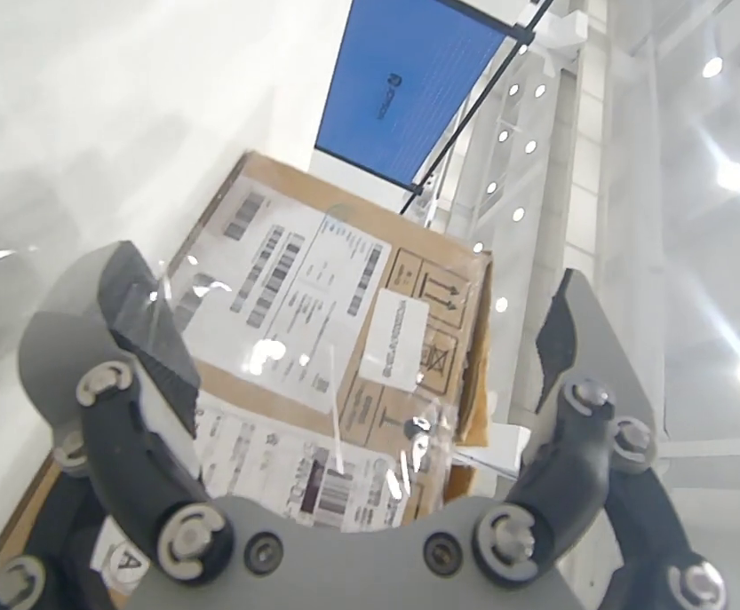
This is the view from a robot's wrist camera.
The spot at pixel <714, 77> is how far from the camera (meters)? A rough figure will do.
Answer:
It's 4.82 meters away.
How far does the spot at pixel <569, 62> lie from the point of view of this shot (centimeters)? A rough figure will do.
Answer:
It's about 649 centimeters away.
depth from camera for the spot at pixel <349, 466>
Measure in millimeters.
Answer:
About 198 millimeters from the camera.
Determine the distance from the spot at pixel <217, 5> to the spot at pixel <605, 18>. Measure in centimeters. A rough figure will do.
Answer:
870 centimeters or so.
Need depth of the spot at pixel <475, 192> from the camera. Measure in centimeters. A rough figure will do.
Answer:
The depth is 726 centimeters.
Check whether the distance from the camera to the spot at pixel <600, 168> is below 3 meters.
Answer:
nope
